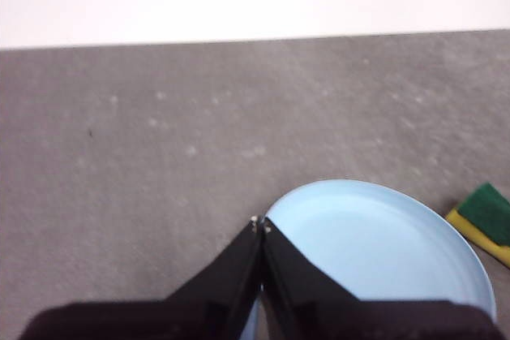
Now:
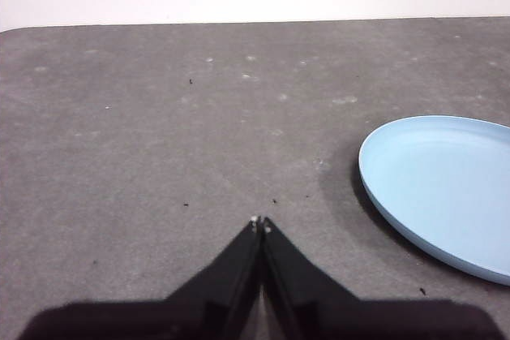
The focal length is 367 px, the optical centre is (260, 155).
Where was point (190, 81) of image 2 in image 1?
[90, 133]
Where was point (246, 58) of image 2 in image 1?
[156, 95]
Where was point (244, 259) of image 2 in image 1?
on the gripper
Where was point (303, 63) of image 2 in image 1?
[215, 102]
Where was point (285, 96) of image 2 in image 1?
[193, 150]
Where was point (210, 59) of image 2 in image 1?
[115, 99]
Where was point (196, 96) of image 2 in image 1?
[96, 154]
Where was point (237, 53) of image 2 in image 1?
[145, 90]
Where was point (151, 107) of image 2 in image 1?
[42, 175]
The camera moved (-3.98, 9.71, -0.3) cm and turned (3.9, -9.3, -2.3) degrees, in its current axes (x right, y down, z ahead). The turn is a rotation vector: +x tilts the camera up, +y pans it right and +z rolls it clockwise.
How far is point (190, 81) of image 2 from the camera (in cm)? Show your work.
In image 1: (90, 133)
Lens distortion: small
Without the rotation = (90, 133) rotated by (-3.9, 9.3, 2.3) degrees = (159, 153)
Shift in y = 153 − 81 = 72 px
Pixels from centre = 153 − 155 = -2 px
Depth = (focal length × move down − pixels from centre × move ahead) ÷ shift = (367 × 9.71 − (-2) × (-0.3)) ÷ 72 = (3563.57 − 0.6) ÷ 72 = 3562.97 ÷ 72 = 49.5 cm
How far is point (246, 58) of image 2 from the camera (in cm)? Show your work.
In image 1: (156, 95)
Lens distortion: small
Without the rotation = (156, 95) rotated by (-3.9, 9.3, 2.3) degrees = (221, 119)
Shift in y = 119 − 58 = 61 px
Pixels from centre = 119 − 155 = -36 px
Depth = (focal length × move down − pixels from centre × move ahead) ÷ shift = (367 × 9.71 − (-36) × (-0.3)) ÷ 61 = (3563.57 − 10.8) ÷ 61 = 3552.77 ÷ 61 = 58.2 cm
